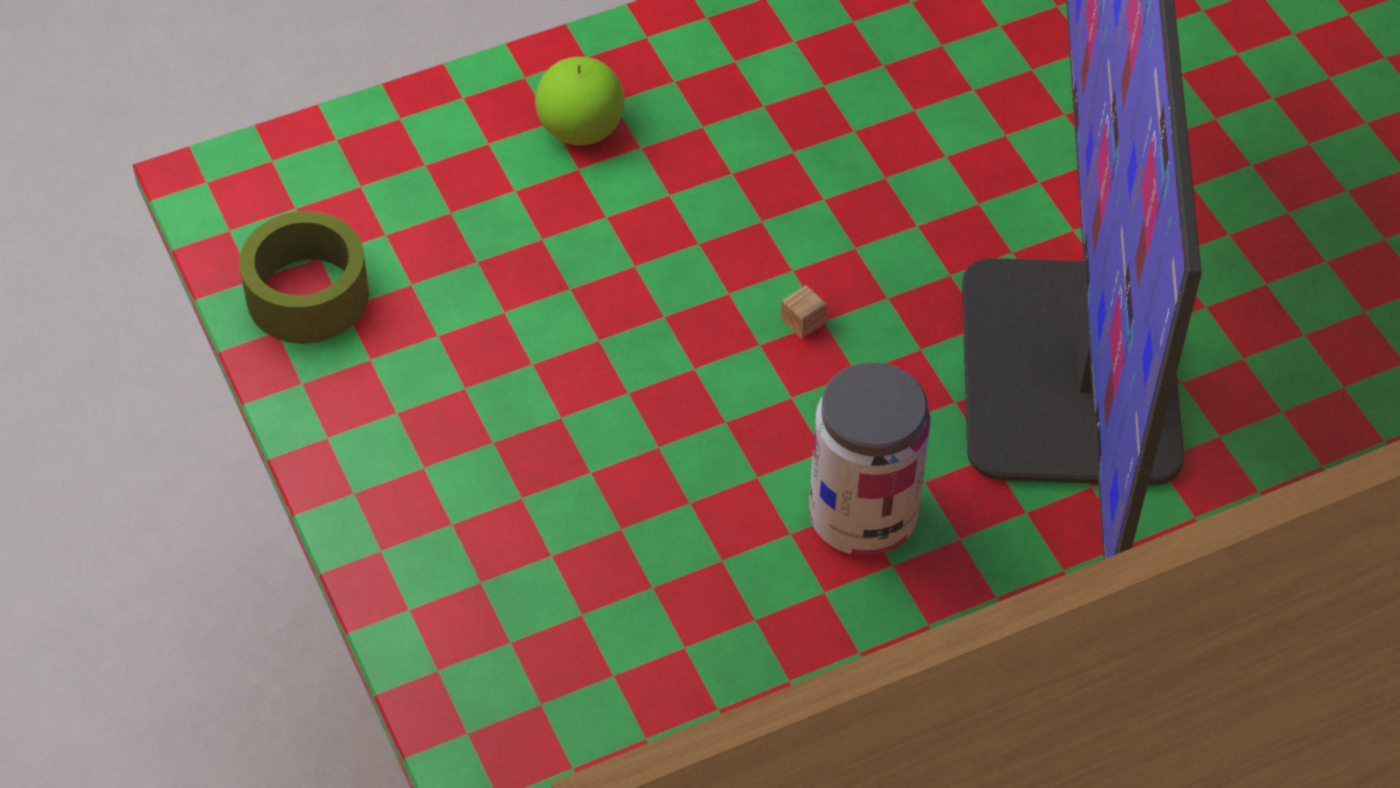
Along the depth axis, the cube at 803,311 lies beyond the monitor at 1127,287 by 1 foot.
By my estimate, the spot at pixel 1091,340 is 7 feet from the camera.
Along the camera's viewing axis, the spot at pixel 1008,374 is 7 feet out.
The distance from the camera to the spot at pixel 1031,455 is 7 feet.
